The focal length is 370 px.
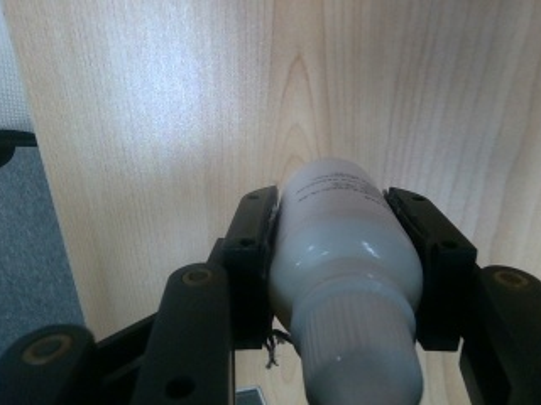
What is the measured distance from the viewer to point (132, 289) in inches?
8.57

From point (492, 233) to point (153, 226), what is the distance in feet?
0.610

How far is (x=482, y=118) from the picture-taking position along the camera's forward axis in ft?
0.561

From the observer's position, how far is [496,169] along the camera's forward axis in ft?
0.593

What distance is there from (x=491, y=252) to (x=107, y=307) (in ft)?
0.738

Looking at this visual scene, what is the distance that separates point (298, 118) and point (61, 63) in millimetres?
109

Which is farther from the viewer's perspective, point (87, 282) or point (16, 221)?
point (16, 221)

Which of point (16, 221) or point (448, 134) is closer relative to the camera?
point (448, 134)

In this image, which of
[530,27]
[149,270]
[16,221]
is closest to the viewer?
[530,27]

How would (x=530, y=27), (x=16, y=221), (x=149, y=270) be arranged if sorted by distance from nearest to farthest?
(x=530, y=27), (x=149, y=270), (x=16, y=221)

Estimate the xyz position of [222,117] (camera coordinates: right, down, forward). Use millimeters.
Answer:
(-23, -41, 176)

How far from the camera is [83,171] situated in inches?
7.47

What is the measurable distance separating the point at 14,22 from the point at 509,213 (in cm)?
25.5

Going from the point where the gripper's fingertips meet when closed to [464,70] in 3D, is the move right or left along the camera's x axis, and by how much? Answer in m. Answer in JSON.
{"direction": "right", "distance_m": 0.073}

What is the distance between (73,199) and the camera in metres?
0.196

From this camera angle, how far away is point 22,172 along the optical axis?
827 mm

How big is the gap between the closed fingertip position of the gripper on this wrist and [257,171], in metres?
0.081

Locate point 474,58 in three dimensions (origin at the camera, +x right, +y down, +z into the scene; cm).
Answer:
(9.3, -6.6, 16.1)

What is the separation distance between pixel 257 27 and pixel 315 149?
0.199ft

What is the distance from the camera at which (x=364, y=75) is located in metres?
0.166

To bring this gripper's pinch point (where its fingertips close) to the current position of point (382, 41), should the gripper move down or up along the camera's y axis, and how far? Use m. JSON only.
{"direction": "up", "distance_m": 0.078}

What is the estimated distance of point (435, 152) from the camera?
17.9cm

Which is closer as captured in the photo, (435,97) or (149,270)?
(435,97)

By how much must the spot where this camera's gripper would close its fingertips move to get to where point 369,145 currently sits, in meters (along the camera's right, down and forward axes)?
(0.033, -0.034, 0.067)

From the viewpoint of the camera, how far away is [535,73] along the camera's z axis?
162mm

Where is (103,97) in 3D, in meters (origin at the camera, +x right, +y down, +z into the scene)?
(-0.077, -0.049, 0.175)

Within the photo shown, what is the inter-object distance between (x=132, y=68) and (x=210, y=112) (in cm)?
3.9
